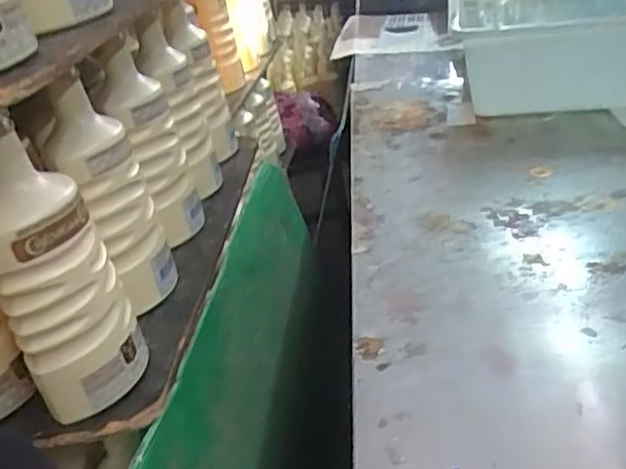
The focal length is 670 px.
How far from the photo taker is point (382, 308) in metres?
0.628

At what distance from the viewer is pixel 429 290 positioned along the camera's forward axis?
0.641 metres

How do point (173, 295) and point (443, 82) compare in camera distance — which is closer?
point (173, 295)

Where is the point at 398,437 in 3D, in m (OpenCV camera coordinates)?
(0.063, 0.149, 0.491)

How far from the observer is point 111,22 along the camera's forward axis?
0.513m

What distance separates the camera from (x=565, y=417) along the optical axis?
48.7 cm

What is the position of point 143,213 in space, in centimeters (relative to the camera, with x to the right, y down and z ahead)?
(-15.1, -1.9, 60.8)

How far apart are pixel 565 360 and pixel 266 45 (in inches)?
31.95

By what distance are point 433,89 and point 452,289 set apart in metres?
0.495

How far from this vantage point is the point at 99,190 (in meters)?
0.576

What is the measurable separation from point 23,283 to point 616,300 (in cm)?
49.1

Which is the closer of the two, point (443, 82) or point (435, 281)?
point (435, 281)

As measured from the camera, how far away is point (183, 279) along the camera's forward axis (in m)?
0.696

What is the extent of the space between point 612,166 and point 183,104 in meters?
0.515

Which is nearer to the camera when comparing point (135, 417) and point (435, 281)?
point (135, 417)

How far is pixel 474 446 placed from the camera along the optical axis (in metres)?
0.476

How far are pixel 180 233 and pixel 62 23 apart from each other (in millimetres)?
283

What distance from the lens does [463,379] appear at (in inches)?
21.23

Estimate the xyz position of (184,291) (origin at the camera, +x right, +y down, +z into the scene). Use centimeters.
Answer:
(-12.8, 5.7, 68.2)

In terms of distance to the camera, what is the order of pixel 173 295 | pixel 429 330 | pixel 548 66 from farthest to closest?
pixel 548 66 > pixel 173 295 > pixel 429 330

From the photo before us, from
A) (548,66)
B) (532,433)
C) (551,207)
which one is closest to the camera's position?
(532,433)

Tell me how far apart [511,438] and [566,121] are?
57.1 centimetres

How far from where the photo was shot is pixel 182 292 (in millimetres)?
682
